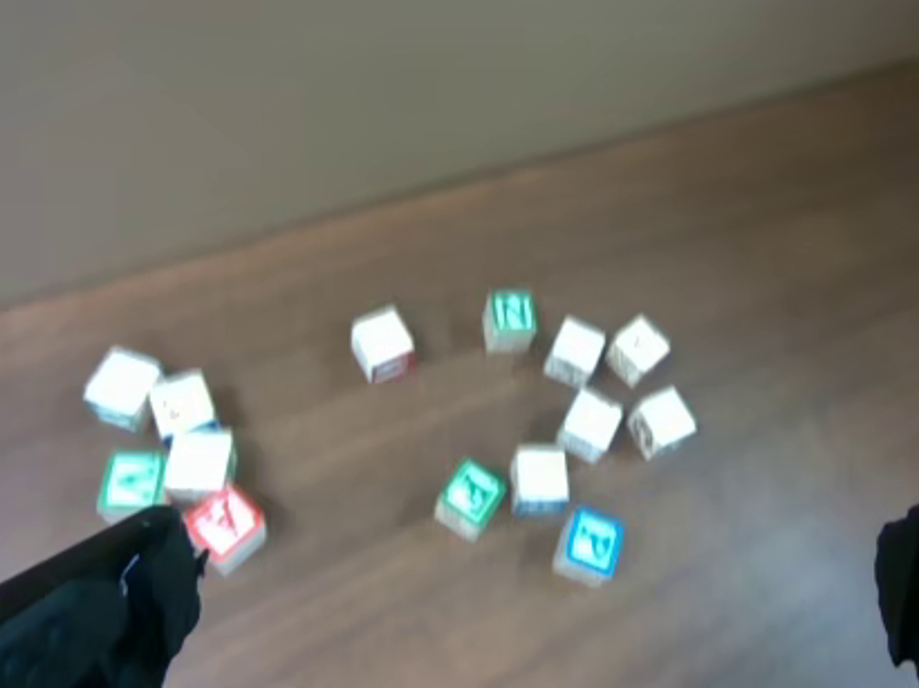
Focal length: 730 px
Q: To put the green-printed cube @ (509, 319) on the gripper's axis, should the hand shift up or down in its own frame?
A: Down
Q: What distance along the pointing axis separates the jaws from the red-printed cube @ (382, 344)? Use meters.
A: Approx. 0.325 meters
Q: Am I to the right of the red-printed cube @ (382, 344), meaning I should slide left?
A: Yes
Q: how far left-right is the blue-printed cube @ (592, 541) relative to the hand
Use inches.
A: Right 1.0 inches
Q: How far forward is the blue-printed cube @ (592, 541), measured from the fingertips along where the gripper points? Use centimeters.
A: Approx. 24.2 centimeters
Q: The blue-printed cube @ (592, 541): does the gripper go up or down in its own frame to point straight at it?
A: Down
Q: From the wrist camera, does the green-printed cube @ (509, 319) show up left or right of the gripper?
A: Left
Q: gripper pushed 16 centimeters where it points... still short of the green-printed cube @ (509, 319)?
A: Yes
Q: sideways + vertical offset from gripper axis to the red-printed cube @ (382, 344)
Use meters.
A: Left 0.104 meters, down 0.162 meters
